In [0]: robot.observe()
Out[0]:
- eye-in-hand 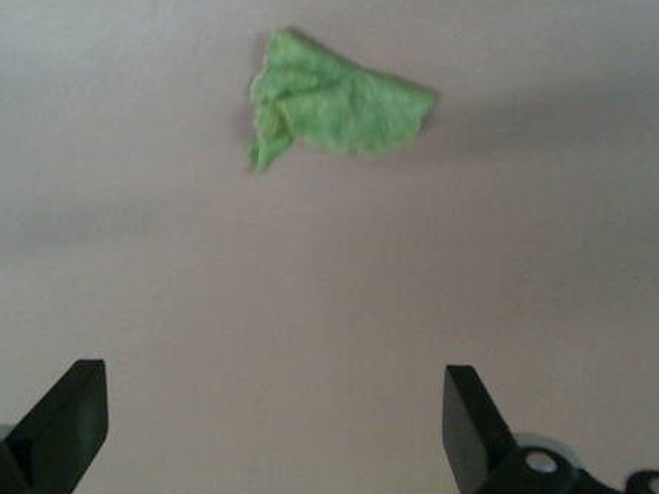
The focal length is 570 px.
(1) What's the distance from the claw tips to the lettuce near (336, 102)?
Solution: about 24.0 cm
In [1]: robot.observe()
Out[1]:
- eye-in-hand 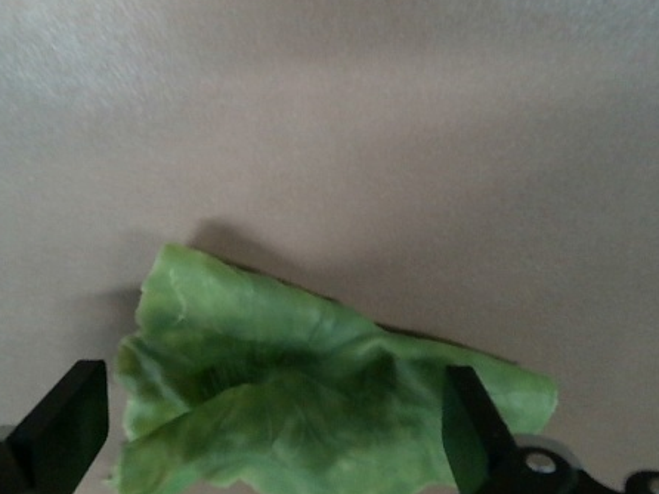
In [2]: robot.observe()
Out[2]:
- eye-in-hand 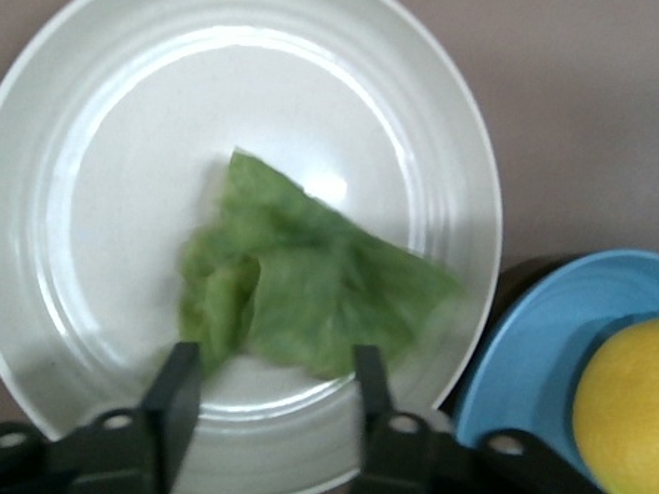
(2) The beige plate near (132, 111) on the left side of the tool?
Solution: yes
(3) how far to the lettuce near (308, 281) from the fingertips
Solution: about 4.9 cm
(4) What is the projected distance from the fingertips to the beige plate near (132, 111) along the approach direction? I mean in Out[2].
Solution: about 4.9 cm
